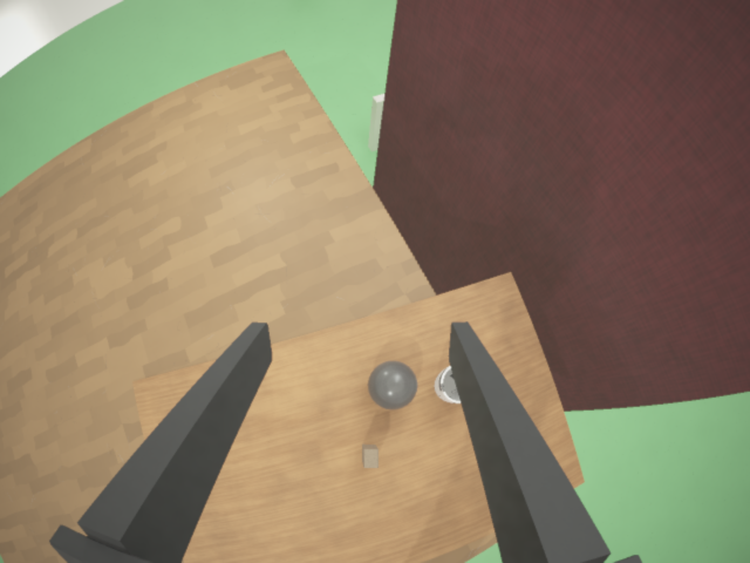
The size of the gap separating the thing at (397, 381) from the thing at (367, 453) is 2.1in.
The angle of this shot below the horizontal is 70°.
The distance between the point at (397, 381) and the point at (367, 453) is 3.9in.
